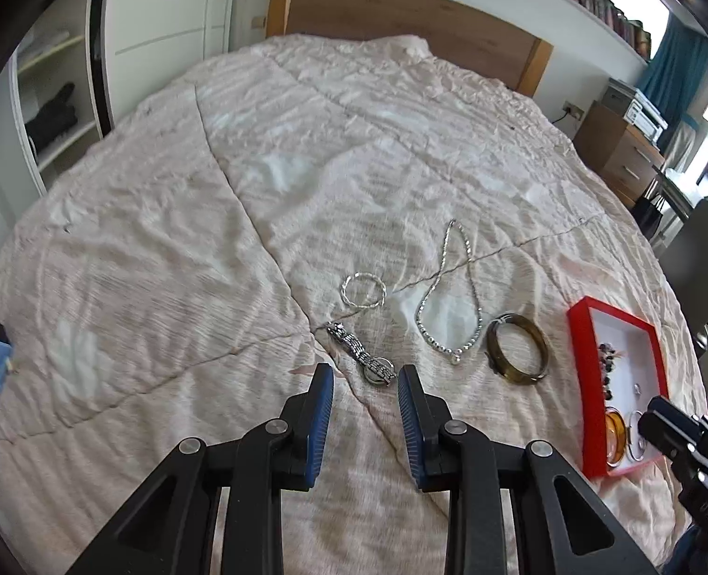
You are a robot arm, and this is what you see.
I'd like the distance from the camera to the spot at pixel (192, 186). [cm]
Roughly 31.1 centimetres.

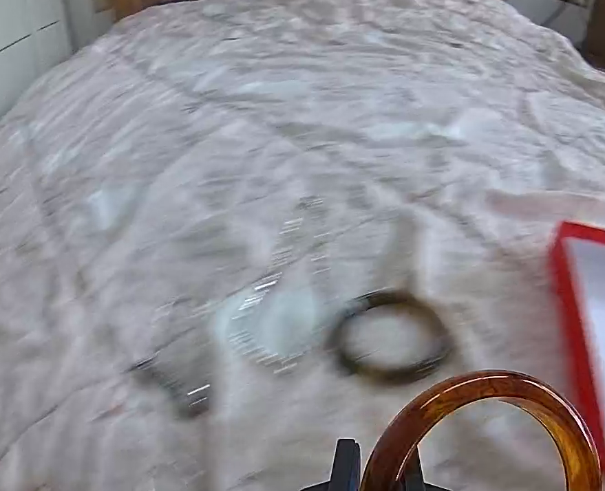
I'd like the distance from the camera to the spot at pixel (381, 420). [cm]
Roughly 22.7 centimetres.

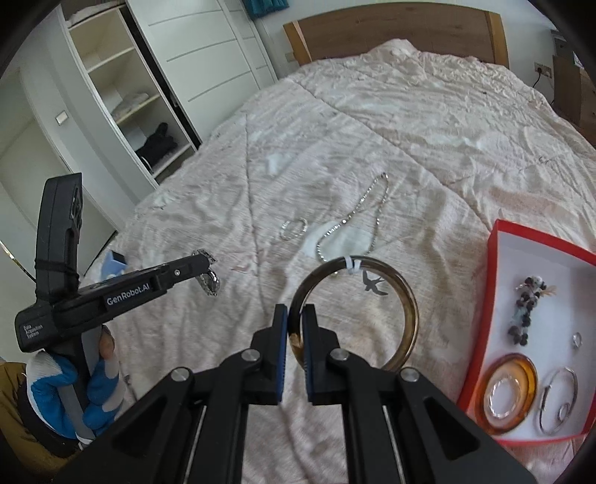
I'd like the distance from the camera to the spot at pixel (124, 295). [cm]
Roughly 10.4 centimetres.

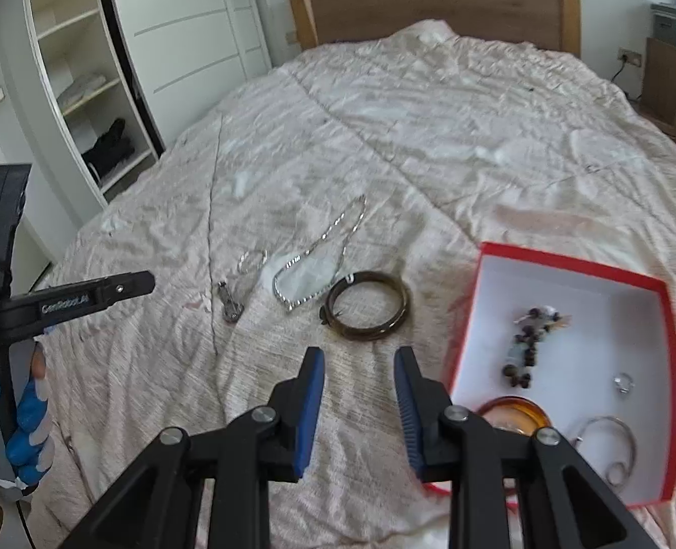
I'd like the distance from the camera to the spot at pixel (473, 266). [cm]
Roughly 27.9 centimetres.

